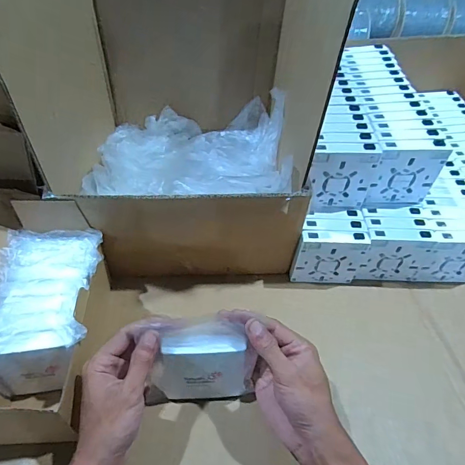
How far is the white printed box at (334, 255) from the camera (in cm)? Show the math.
Opposite edges: (294, 257), (365, 259)
True size ~ 9.5 cm
Apparent size = sqrt((365 - 294)**2 + (259 - 257)**2) = 71 px
Focal length ~ 370 px
Depth = focal length * true size / apparent size = 370 * 9.5 / 71 = 49.5 cm
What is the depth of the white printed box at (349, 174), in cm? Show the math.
Opposite edges: (308, 175), (374, 175)
True size ~ 8.5 cm
Apparent size = 374 - 308 = 66 px
Depth = focal length * true size / apparent size = 370 * 8.5 / 66 = 47.7 cm
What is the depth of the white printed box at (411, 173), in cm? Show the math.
Opposite edges: (360, 206), (444, 139)
True size ~ 13.9 cm
Apparent size = sqrt((444 - 360)**2 + (206 - 139)**2) = 107 px
Depth = focal length * true size / apparent size = 370 * 13.9 / 107 = 48.1 cm
